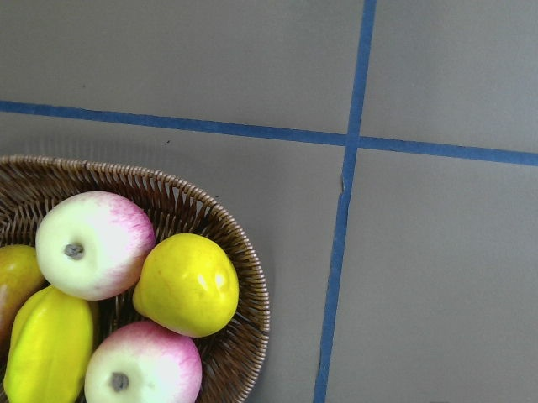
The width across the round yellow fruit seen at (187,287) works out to 0.07 m.
